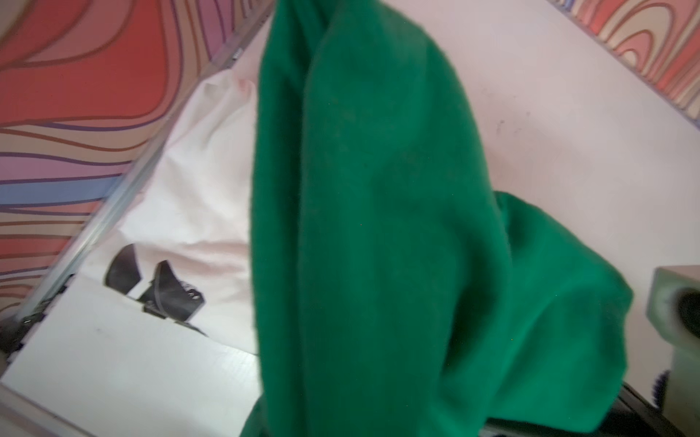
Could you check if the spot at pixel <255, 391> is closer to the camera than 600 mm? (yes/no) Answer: Yes
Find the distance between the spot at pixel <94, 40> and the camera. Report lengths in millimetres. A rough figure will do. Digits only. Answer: 199
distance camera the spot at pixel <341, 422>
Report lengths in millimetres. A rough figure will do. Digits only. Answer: 66
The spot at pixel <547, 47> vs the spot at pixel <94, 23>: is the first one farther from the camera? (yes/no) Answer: Yes
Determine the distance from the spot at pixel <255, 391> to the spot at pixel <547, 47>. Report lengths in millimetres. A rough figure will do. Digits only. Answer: 557
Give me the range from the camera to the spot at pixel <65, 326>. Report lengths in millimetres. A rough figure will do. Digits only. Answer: 231
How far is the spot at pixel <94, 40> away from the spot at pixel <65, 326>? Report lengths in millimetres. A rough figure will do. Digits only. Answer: 241
